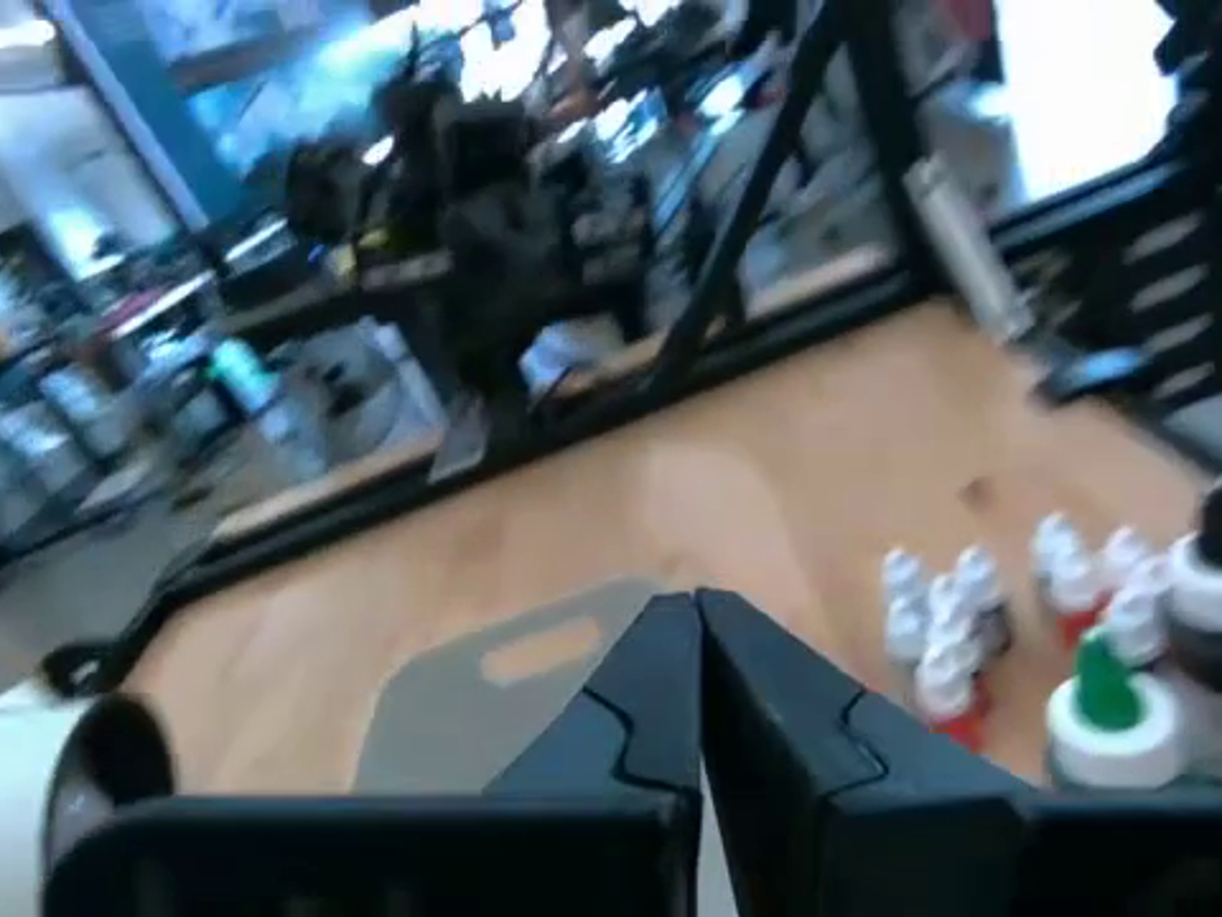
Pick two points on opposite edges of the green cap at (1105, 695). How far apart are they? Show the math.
Actual size ≈ 2.3 cm
Edges: (1085, 638), (1118, 729)
Size in the image = √((1118 - 1085)² + (729 - 638)²) = 97 px
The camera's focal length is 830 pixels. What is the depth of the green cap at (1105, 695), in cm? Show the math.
Distance from the camera = focal length × actual size / size in the image = 830 × 2.3 / 97 = 19.7 cm
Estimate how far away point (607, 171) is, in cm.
50.1
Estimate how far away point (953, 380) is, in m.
0.553
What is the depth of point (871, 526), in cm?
45.6
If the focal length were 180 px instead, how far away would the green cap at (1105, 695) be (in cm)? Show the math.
Distance from the camera = focal length × actual size / size in the image = 180 × 2.3 / 97 = 4.3 cm
